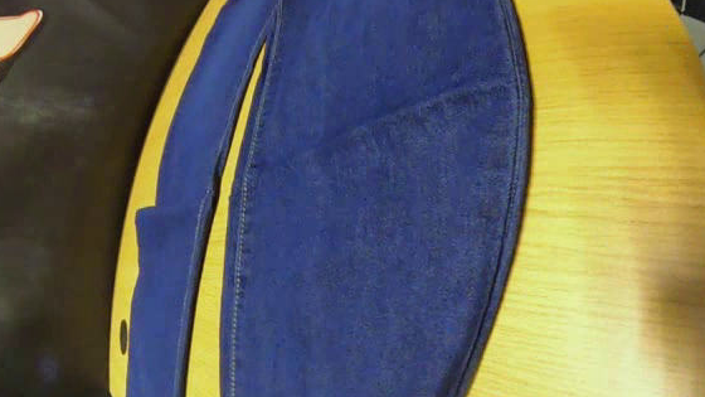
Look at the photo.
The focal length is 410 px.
Operator: How far from point 438,396 is point 388,240, in mm?
Robot: 72
Operator: How much farther into the scene does point 176,209 lie than point 507,320, in mm?
Robot: 269
Operator: Distance of point 567,253 from the lens, in mm?
Robot: 108
Operator: Depth ordering question: point 237,338 in front of point 306,11 relative to the camera?
Robot: yes
Operator: What's the camera depth reading for point 438,396, in mm?
Robot: 120
